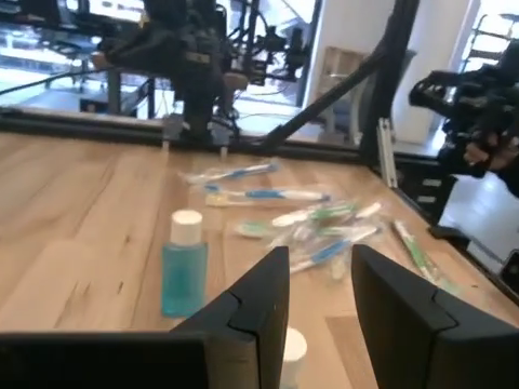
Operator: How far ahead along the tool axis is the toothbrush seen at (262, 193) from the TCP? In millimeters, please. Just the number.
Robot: 384
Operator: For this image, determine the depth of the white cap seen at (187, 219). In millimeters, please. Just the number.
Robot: 264
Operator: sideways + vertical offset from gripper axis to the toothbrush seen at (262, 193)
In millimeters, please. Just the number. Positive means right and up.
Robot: (-55, -113)
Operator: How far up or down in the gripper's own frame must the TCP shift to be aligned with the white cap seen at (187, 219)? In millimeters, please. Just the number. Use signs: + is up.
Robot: -50
